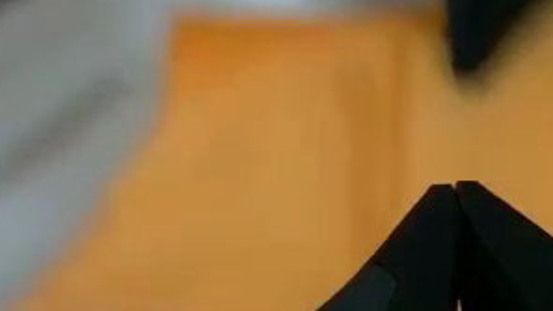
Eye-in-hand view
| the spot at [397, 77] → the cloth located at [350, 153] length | 0.042 metres |
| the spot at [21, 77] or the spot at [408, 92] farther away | the spot at [21, 77] |
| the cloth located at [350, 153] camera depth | 0.224 metres |
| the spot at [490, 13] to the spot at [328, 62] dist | 0.077 metres |
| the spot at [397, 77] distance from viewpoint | 0.242 metres |
